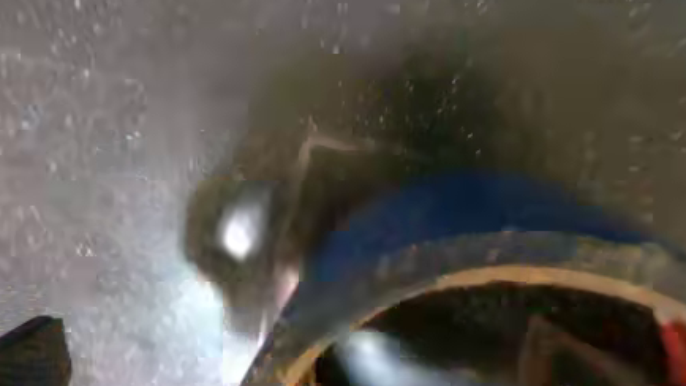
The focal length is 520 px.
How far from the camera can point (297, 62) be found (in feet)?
0.412

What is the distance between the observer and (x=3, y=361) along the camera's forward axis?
3.00 inches

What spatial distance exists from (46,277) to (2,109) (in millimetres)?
51

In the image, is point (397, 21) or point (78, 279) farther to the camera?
point (78, 279)

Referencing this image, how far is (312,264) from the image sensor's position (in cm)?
13.1

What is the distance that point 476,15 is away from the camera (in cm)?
11.8

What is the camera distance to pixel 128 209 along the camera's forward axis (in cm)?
13.9

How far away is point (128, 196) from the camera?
0.453ft

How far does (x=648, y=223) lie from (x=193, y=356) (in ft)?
0.383

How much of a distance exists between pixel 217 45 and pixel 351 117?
0.039 m

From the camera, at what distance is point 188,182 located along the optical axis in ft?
0.442

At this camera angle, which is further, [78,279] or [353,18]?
[78,279]

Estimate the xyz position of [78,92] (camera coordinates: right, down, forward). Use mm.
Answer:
(-73, -28, 136)

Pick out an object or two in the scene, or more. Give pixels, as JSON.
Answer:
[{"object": "tape roll", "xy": [473, 225]}]

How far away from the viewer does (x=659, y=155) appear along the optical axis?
11.7cm

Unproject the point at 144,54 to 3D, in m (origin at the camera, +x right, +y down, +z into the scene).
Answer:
(-0.053, -0.037, 0.131)
